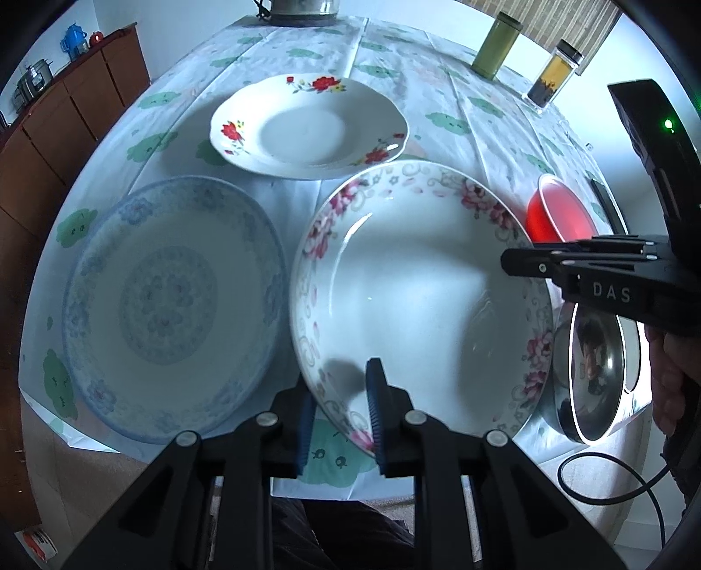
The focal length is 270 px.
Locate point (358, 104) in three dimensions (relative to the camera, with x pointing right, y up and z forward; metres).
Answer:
(0.016, 0.204, 0.226)

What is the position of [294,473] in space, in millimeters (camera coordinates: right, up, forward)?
(-14, -50, 65)

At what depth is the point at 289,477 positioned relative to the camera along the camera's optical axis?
65 millimetres

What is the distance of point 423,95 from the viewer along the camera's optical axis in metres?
0.279

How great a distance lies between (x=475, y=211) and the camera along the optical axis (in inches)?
6.21

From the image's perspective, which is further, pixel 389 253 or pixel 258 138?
pixel 258 138

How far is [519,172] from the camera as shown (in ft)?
0.856

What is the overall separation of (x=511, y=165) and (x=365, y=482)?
371 millimetres

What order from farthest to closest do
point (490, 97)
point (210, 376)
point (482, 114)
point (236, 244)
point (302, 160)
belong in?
point (490, 97) > point (482, 114) > point (302, 160) > point (236, 244) > point (210, 376)

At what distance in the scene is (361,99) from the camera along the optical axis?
22.4 cm

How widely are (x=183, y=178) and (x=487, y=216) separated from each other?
21.4 cm

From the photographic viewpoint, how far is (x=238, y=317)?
156 millimetres

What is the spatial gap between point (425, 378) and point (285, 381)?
3.30 inches

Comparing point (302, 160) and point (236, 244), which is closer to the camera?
point (236, 244)

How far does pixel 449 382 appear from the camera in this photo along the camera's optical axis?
0.471 ft

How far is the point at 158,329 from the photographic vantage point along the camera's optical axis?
0.488ft

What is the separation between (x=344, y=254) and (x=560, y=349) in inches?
5.92

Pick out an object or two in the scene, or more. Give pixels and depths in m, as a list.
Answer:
- pink-flowered dish [421,303]: 0.151 m
- red-flowered plate [309,125]: 0.223 m
